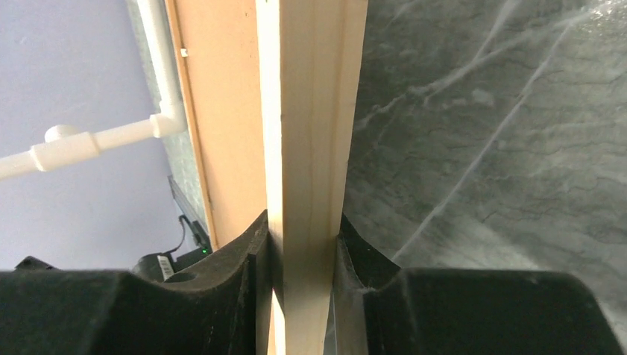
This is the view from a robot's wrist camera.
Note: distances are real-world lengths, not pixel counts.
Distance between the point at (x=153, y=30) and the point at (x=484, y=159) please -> About 42.2 centimeters.
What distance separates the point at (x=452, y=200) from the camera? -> About 14.2 centimeters.
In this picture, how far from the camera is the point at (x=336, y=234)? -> About 11.0 centimeters.
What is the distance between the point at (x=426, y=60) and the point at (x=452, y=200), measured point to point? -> About 6.1 centimeters.
